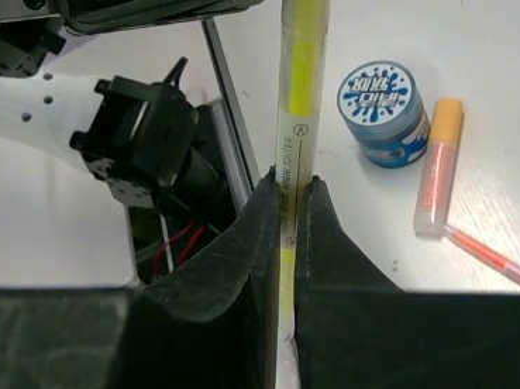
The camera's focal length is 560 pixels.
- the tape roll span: 9.0 centimetres
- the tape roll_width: 6.0 centimetres
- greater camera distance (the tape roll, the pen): the tape roll
